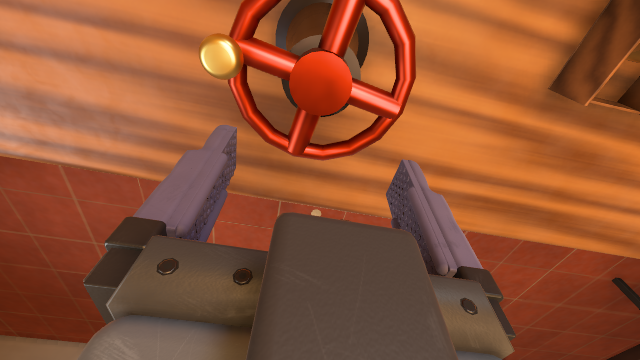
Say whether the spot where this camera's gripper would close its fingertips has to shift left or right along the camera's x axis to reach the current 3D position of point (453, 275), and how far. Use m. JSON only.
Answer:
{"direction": "right", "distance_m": 0.050}

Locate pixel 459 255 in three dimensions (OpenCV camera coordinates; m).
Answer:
(0.053, 0.028, 0.100)

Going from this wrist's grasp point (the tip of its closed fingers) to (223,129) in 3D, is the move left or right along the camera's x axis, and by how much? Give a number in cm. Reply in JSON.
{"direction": "left", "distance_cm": 4.9}

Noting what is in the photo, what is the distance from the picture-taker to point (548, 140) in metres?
0.326

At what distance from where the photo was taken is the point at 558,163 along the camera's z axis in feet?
1.135

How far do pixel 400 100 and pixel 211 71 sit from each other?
0.350 ft

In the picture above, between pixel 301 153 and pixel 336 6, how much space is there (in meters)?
0.088

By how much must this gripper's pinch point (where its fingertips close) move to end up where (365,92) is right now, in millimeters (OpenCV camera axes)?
(29, -42, 0)

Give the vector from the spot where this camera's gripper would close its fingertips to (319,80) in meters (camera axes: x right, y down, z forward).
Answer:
(0.001, -0.046, -0.009)

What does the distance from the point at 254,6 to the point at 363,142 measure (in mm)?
99

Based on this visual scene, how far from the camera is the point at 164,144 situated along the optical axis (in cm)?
33.7

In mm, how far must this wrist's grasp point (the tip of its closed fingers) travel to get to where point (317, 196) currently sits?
229

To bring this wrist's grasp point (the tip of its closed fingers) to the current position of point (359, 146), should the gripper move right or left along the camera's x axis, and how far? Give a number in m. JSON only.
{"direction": "right", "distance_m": 0.028}

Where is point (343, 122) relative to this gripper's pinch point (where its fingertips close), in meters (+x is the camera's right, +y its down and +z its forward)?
(0.029, -0.059, 0.158)

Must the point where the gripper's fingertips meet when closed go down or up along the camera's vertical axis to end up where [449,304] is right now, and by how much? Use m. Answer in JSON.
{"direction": "down", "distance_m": 0.043}

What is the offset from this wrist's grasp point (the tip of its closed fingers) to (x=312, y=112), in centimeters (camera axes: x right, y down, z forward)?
(-0.3, -3.1, 0.2)

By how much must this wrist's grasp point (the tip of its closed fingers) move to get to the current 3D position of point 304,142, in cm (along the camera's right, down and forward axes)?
(-0.9, -1.5, 2.1)

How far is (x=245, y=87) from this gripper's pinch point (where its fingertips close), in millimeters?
64

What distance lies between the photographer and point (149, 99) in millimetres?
302

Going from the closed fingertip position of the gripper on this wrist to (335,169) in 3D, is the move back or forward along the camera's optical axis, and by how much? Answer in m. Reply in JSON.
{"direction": "forward", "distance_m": 0.198}
